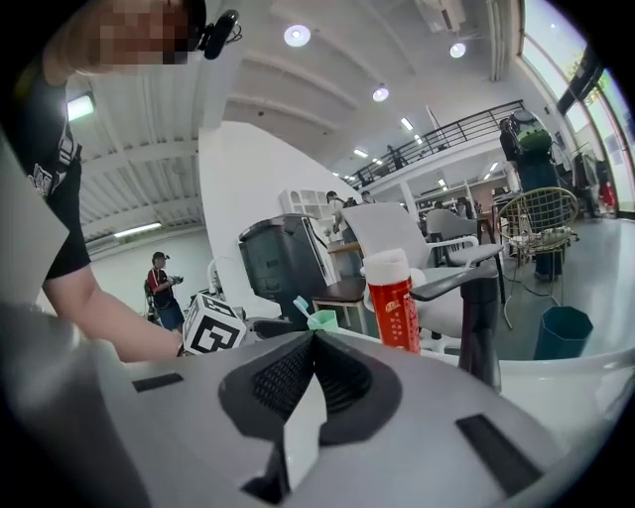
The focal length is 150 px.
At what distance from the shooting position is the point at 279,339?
0.087 meters

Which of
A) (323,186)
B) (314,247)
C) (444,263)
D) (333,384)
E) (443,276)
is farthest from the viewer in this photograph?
(323,186)

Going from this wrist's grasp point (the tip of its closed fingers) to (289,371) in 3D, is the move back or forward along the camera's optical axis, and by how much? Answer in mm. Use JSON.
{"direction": "back", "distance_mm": 36}

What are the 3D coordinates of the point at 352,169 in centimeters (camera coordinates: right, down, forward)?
(157.0, -388.3, 610.8)

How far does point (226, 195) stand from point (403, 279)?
1628mm

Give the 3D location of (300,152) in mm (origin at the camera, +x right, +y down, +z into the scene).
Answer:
(-398, -2331, 2984)

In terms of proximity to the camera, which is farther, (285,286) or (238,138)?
(238,138)

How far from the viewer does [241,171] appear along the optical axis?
2.098 m

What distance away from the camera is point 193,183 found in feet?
7.114

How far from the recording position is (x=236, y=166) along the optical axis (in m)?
2.047

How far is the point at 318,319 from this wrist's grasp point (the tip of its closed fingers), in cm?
24.6

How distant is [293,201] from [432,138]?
504.9 centimetres

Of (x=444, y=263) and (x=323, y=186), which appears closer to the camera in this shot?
(x=444, y=263)

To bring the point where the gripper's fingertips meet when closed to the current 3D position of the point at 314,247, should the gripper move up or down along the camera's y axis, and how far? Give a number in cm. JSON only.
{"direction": "up", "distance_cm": 12.0}

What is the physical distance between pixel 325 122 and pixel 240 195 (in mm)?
5244

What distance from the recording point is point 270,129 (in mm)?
4025

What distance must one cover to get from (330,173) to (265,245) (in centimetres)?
325.2

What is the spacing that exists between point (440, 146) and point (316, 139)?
4468mm

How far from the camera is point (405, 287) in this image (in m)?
0.166

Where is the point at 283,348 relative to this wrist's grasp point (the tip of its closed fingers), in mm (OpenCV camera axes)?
(-12, -1, -32)

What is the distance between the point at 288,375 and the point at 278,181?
2936 millimetres

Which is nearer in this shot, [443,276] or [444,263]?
[443,276]

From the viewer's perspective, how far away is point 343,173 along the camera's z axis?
6449 mm

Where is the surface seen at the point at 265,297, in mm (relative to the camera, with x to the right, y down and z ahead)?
(-444, 354, 1209)

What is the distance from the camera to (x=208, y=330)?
152mm

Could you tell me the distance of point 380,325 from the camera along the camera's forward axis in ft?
0.625

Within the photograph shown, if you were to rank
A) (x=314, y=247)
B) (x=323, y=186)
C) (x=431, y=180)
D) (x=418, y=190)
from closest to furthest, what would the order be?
(x=314, y=247)
(x=323, y=186)
(x=431, y=180)
(x=418, y=190)
